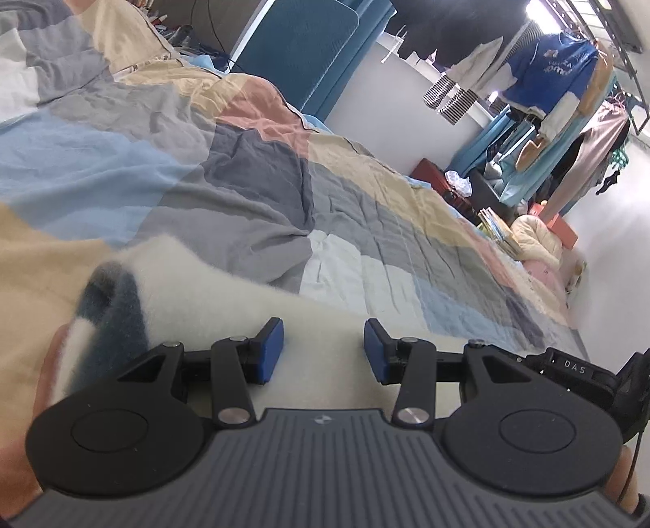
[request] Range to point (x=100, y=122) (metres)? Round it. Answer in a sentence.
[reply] Looking through the camera, point (x=100, y=122) is about 0.26 metres away.
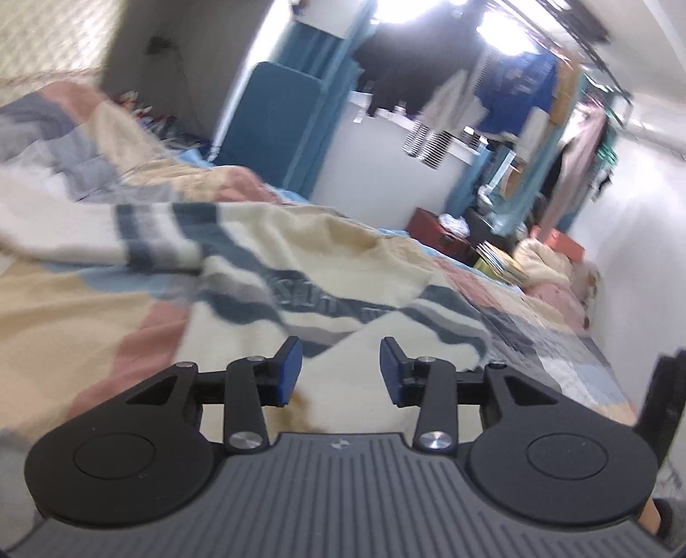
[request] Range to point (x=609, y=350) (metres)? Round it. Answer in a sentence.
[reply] Looking through the camera, point (x=609, y=350) is about 1.48 metres away.
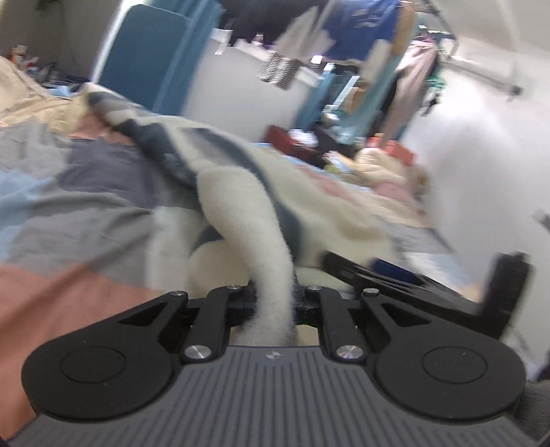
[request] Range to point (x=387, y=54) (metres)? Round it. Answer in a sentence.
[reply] Looking through the camera, point (x=387, y=54) is about 1.10 metres away.
